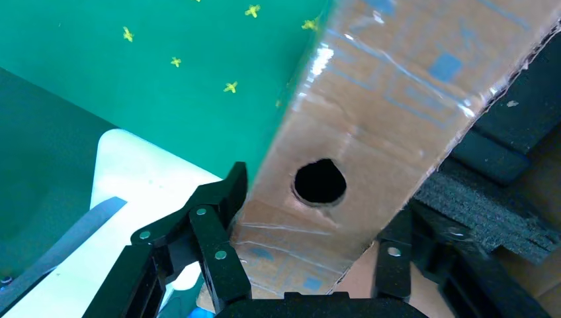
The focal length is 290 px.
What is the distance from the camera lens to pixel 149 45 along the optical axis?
34.8 centimetres

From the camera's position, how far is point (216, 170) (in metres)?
0.42

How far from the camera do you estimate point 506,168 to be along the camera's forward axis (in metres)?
0.37

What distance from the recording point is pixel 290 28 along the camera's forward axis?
0.31 m

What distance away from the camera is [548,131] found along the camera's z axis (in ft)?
1.14

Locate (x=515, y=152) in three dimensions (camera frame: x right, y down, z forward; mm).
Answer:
(294, -12, 361)

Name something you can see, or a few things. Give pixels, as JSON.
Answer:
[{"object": "taped box", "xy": [384, 93]}]

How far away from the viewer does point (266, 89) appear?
1.136 feet

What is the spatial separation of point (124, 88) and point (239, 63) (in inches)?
6.64

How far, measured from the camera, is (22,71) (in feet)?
1.32

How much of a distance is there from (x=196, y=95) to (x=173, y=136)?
3.01 inches

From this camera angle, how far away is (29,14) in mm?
359

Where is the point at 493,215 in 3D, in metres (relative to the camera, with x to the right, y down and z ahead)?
(0.234, 0.059, 0.317)

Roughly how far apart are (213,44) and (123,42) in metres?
0.12

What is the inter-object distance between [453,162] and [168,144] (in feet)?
1.27
